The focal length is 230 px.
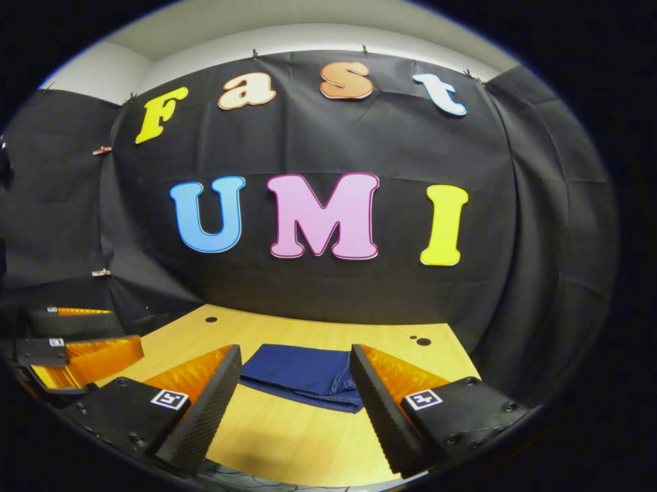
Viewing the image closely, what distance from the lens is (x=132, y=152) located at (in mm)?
595

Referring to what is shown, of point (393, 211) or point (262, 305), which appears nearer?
point (393, 211)

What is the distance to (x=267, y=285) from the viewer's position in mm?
780

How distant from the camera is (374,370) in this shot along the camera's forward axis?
0.10m

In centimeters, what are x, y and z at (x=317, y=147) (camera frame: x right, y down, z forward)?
(-2.3, -36.3, 64.4)

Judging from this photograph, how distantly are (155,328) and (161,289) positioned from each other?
9.55 inches

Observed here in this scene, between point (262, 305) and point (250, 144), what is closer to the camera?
point (250, 144)

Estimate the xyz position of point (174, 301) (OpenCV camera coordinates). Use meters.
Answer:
(-0.697, 0.290, 0.791)

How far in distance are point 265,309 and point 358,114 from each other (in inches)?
35.87

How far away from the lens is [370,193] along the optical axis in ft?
2.15

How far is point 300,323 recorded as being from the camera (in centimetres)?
81.0

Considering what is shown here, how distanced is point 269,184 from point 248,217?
0.15 metres

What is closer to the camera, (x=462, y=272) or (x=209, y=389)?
(x=209, y=389)

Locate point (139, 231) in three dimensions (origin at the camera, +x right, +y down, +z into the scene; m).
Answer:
(-0.833, -0.084, 0.704)

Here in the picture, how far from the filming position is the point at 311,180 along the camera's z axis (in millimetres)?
667

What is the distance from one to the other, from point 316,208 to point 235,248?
1.099 feet

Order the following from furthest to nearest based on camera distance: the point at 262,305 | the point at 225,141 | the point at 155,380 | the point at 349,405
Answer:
the point at 262,305 > the point at 225,141 > the point at 349,405 > the point at 155,380

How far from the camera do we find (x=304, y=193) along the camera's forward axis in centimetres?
67.1

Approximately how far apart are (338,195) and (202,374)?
644mm

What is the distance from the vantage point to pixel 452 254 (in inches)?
26.41

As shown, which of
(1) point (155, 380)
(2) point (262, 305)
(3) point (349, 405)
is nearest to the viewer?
(1) point (155, 380)

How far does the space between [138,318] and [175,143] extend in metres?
0.93

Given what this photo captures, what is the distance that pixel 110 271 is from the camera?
1.946ft
